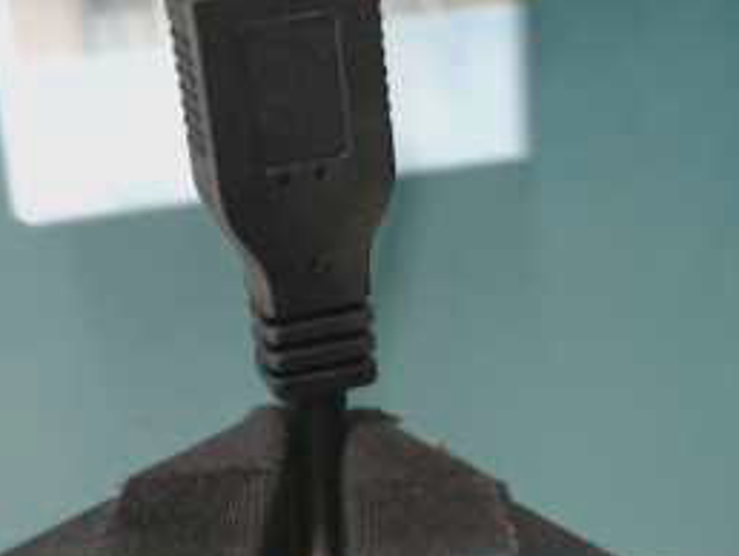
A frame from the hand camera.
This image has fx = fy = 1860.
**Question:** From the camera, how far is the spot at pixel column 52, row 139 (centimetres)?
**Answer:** 22.6 centimetres

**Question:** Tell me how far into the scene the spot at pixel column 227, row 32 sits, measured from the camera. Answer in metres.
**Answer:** 0.154 metres

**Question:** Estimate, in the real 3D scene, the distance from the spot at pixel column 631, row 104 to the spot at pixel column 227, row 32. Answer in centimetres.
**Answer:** 10.7 centimetres

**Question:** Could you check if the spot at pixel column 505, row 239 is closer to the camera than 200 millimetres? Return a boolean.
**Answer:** False

